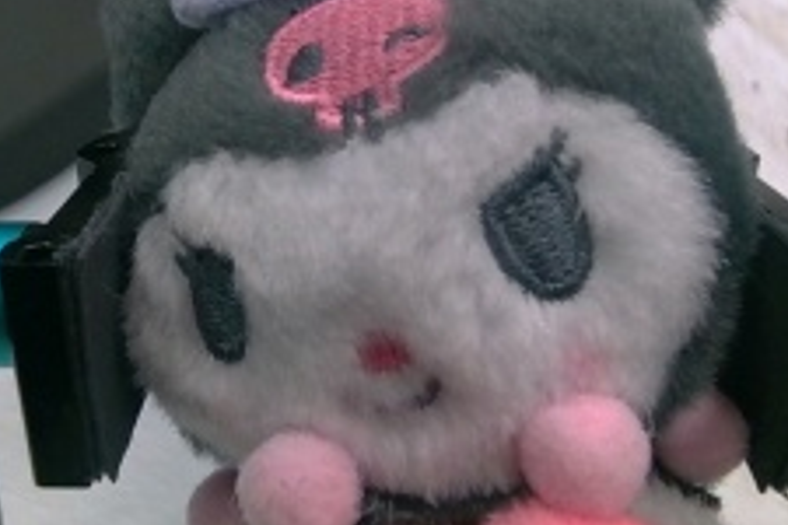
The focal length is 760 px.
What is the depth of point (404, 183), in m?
0.068
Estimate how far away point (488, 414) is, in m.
0.068
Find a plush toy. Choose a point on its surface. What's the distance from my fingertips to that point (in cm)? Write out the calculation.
Where the fingertips would meet: pixel (404, 218), depth: about 11.4 cm
Plush toy: pixel (439, 173), depth: about 6.8 cm
Ahead = object depth - fingertip depth = 6.8 - 11.4 = -4.6 cm
Right of the fingertips: about -0.1 cm
Down from the fingertips: about -0.7 cm
Distance = sqrt(ahead^2 + right^2 + down^2) = sqrt((-4.6)^2 + (-0.1)^2 + (-0.7)^2) = 4.7 cm
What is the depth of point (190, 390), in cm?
7.8
